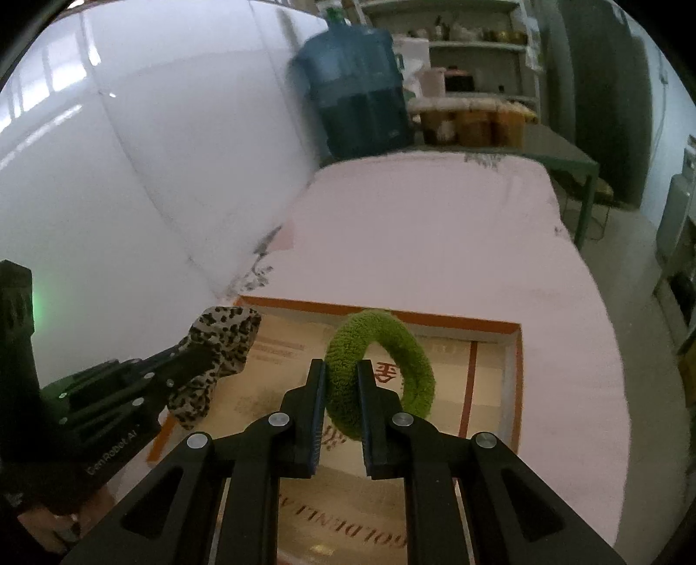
less depth (the spot at (406, 170) vs the spot at (301, 181))	The spot at (406, 170).
the spot at (163, 323) / the spot at (130, 317) distance	2 inches.
the spot at (130, 317) depth value	10 inches.
distance camera to the spot at (309, 78)	22 inches.
